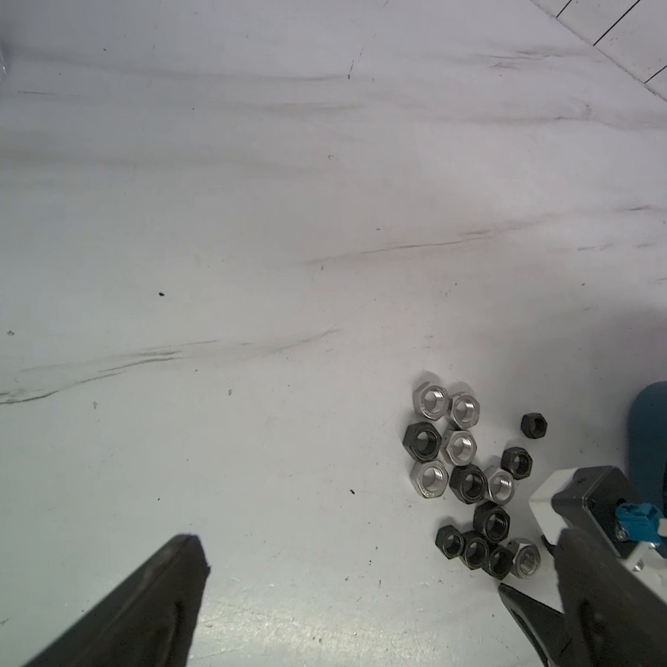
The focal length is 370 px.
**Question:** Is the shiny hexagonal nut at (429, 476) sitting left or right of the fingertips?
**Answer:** right

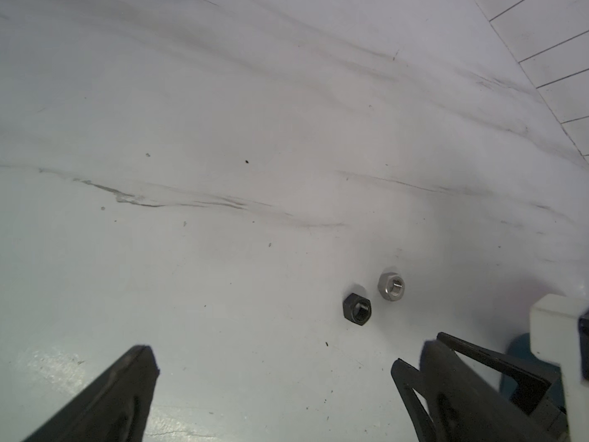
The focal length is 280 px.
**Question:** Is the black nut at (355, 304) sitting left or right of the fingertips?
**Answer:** right

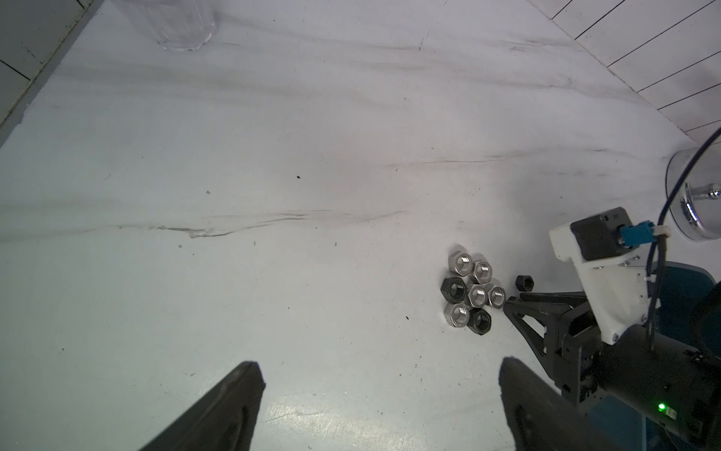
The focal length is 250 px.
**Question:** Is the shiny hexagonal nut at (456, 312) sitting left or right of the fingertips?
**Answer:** right

